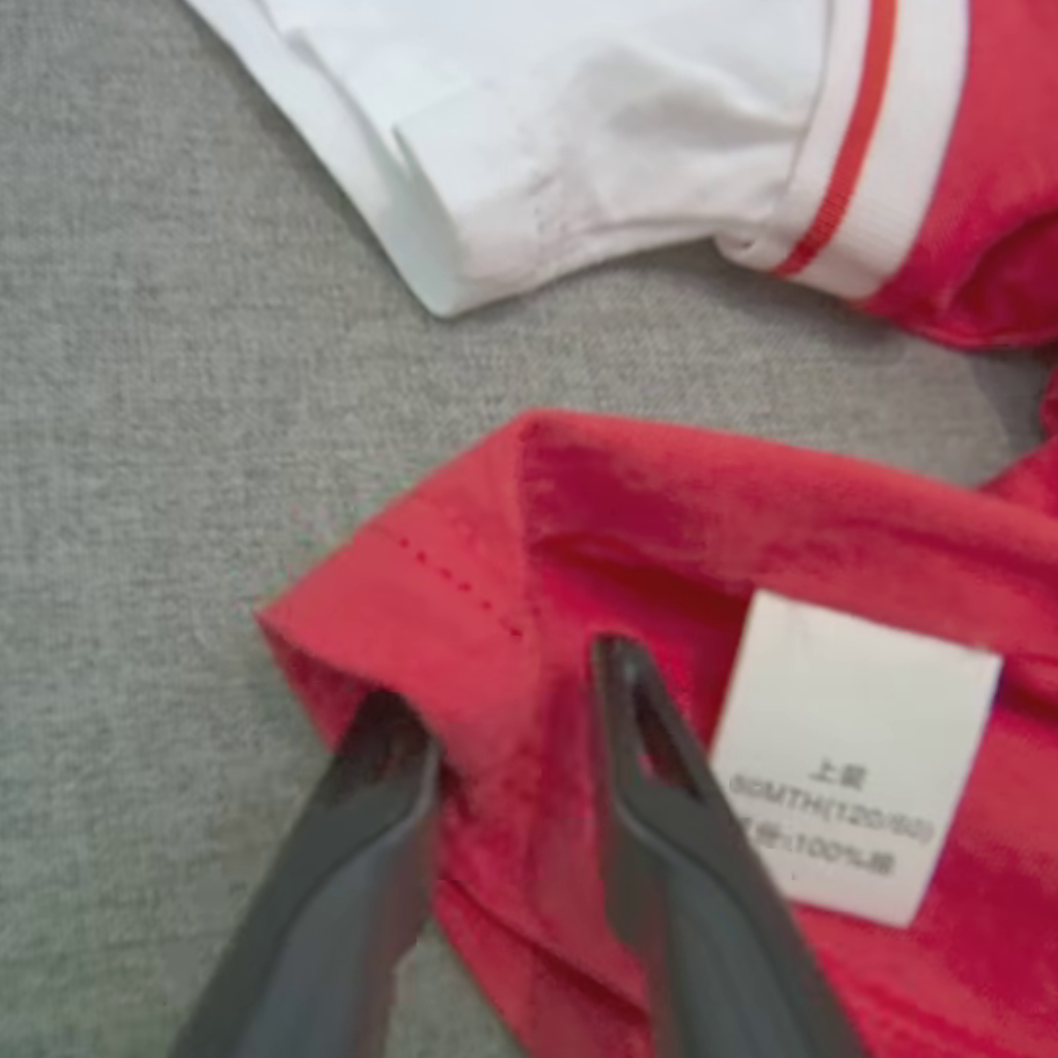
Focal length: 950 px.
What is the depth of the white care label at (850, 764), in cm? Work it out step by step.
True span ≈ 2.7 cm
Edge pixels: (715, 727), (960, 795)
Span in the image = sqrt((960 - 715)^2 + (795 - 727)^2) = 254 px
Depth = focal length * true span / span in the image = 950 * 2.7 / 254 = 10.1 cm
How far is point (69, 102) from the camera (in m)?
0.122
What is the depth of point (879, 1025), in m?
0.101
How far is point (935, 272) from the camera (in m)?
0.125
